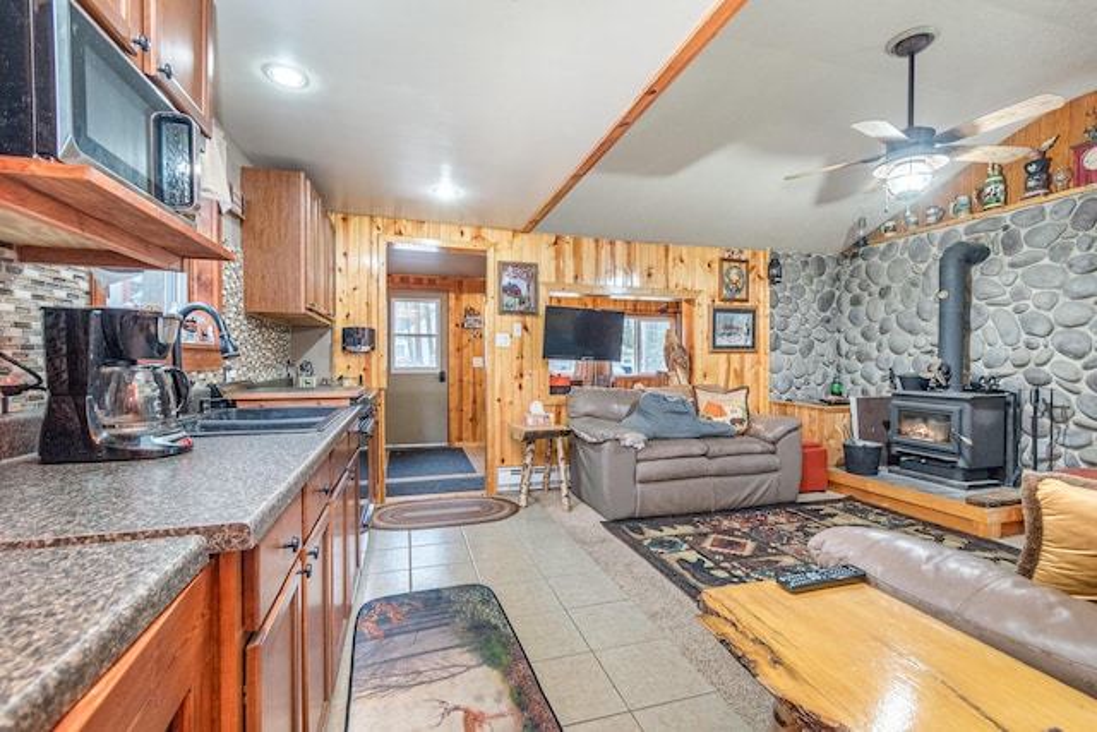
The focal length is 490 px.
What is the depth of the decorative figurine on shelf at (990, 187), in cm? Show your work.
Edge pixels: (990, 164), (992, 208)
Real size ≈ 37.2 cm
Size in the image = √((992 - 990)² + (208 - 164)²) = 44 px
Depth = focal length · real size / size in the image = 490 · 37.2 / 44 = 414.3 cm
